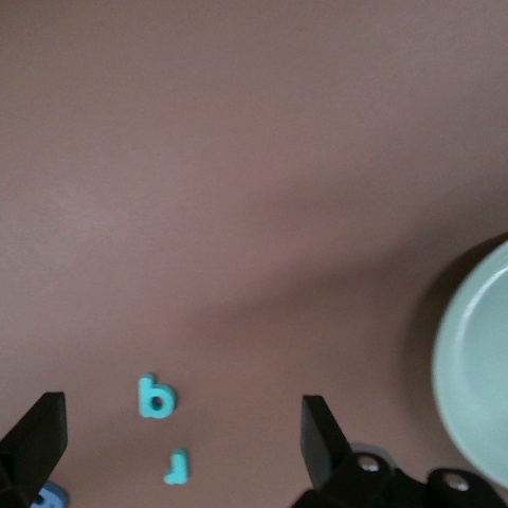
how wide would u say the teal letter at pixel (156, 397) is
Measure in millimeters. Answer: 27 mm.
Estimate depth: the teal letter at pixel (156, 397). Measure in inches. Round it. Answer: 12 in.
